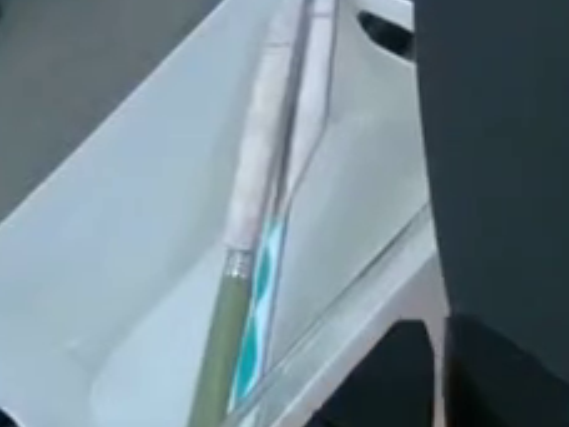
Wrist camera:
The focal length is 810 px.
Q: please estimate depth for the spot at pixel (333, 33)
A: about 28.8cm
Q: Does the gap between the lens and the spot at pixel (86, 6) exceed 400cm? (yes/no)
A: no
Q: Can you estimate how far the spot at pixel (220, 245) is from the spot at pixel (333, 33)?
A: about 11.1cm
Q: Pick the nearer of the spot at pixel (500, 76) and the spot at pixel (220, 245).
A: the spot at pixel (500, 76)
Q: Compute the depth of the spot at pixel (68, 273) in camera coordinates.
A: about 32.4cm
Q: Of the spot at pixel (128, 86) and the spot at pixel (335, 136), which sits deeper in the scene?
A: the spot at pixel (128, 86)
